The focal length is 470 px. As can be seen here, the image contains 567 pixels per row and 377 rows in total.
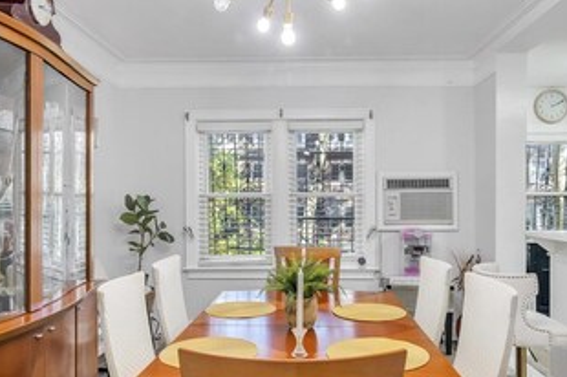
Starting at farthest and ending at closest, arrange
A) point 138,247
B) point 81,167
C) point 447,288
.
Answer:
point 138,247, point 81,167, point 447,288

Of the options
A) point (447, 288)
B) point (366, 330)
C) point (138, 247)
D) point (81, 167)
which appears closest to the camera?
point (366, 330)

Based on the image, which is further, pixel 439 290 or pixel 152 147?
pixel 152 147

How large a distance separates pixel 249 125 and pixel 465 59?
2131mm

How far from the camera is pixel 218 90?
4.59 metres

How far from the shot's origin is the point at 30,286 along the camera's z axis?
2.11 m

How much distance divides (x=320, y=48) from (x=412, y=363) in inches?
123

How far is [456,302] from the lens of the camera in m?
4.18

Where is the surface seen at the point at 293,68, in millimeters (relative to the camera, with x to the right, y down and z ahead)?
(95, -1124, 4548)

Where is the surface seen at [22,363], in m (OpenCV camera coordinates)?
(-1.09, 0.73, 1.94)

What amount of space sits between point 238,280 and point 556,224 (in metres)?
3.87

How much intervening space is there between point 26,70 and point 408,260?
3.47 m

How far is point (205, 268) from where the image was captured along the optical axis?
4.52 meters

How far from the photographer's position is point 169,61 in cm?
453

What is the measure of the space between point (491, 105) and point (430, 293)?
2.20m

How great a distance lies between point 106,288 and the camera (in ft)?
6.12

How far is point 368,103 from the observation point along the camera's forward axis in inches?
180

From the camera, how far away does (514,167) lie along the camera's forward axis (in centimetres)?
388

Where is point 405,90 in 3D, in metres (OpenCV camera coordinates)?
(1.16, -0.92, 4.56)

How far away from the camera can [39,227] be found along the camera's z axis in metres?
2.20

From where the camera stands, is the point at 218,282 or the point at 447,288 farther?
the point at 218,282

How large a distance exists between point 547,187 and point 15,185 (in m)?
5.56
